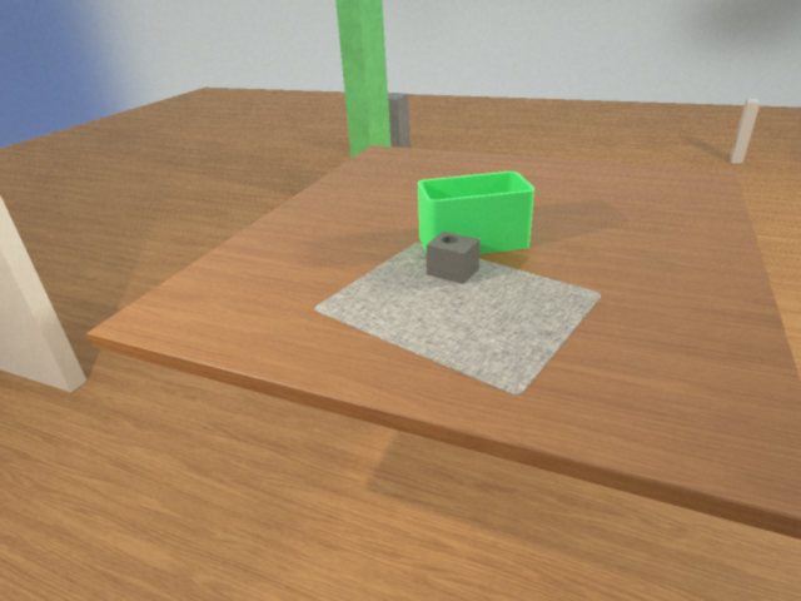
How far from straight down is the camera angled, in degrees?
58 deg

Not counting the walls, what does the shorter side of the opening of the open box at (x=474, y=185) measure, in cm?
9.5 centimeters

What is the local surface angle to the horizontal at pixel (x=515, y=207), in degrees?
90 deg

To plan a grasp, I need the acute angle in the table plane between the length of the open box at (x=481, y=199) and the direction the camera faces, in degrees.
83 deg

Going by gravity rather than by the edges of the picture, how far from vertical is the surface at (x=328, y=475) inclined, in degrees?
90 deg

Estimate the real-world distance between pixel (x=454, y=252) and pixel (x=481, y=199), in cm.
11.8 centimeters

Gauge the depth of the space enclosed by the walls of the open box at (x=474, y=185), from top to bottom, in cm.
10.1 centimeters

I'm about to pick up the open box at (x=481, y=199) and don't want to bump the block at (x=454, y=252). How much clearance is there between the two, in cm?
0.8 centimeters

